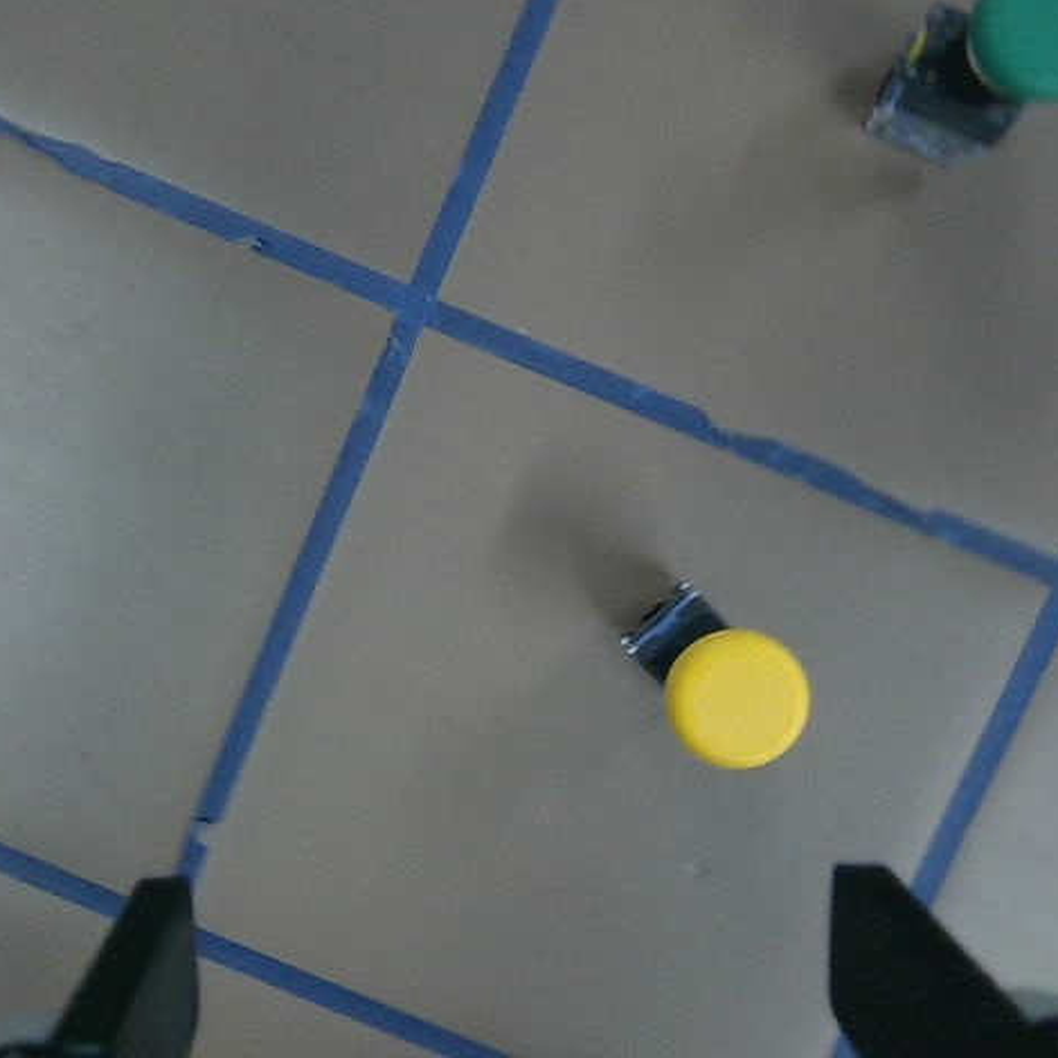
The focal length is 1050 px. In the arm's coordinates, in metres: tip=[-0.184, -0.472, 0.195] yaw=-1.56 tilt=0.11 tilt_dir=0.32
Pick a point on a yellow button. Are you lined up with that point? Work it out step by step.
Yellow button: at (734, 692)
Where the gripper would land: (484, 676)
Error right in the picture: about 0.067 m
Error up in the picture: about 0.007 m
Picture right, in the arm's axes = (cos(yaw), sin(yaw)) = (cos(-1.56), sin(-1.56)) = (0.011, -1.000)
Picture up, in the arm's axes = (-sin(yaw), cos(yaw)) = (1.000, 0.011)
Move = error right * picture right + error up * picture up = 0.067 * (0.011, -1.000) + 0.007 * (1.000, 0.011) = (0.008, -0.067) m
New position = tip + move = (-0.184, -0.472) + (0.008, -0.067) = (-0.176, -0.539) m
Length of the move = sqrt(0.008^2 + (-0.067)^2) = 0.067 m
Lined up (within 0.02 m)? 0.067 >= 0.02, so no
